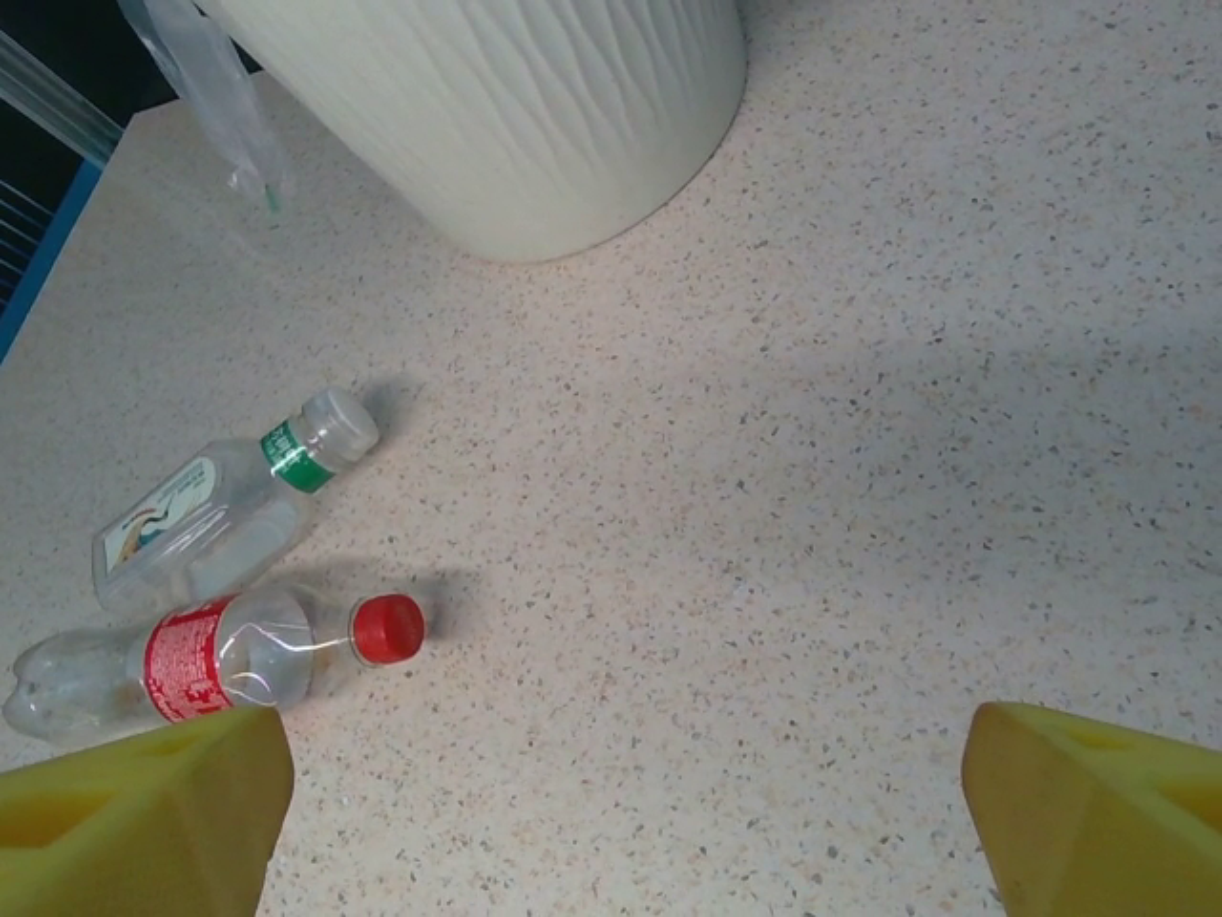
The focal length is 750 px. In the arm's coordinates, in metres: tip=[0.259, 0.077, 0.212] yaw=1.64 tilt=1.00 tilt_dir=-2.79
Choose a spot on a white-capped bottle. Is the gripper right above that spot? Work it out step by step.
White-capped bottle: at (197, 539)
Spot straight below the gripper: (856, 811)
Offset right in the image ~ -0.305 m
Offset up in the image ~ 0.133 m
Image right, in the arm's axes = (cos(yaw), sin(yaw)) = (cos(1.64), sin(1.64)) = (-0.069, 0.998)
Image up, in the arm's axes = (-sin(yaw), cos(yaw)) = (-0.998, -0.069)
Move = offset right * image right + offset up * image up = -0.305 * (-0.069, 0.998) + 0.133 * (-0.998, -0.069) = (-0.112, -0.314) m
New position = tip + move = (0.259, 0.077) + (-0.112, -0.314) = (0.147, -0.237) m
Distance to move = sqrt((-0.112)**2 + (-0.314)**2) = 0.333 m
Lined up (within 0.02 m)? 0.333 >= 0.02, so no
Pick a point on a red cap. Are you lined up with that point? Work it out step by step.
Red cap: at (388, 621)
Spot straight below the gripper: (856, 811)
Offset right in the image ~ -0.180 m
Offset up in the image ~ 0.079 m
Image right, in the arm's axes = (cos(yaw), sin(yaw)) = (cos(1.64), sin(1.64)) = (-0.069, 0.998)
Image up, in the arm's axes = (-sin(yaw), cos(yaw)) = (-0.998, -0.069)
Move = offset right * image right + offset up * image up = -0.180 * (-0.069, 0.998) + 0.079 * (-0.998, -0.069) = (-0.066, -0.185) m
New position = tip + move = (0.259, 0.077) + (-0.066, -0.185) = (0.193, -0.108) m
Distance to move = sqrt((-0.066)**2 + (-0.185)**2) = 0.196 m
Lined up (within 0.02 m)? 0.196 >= 0.02, so no
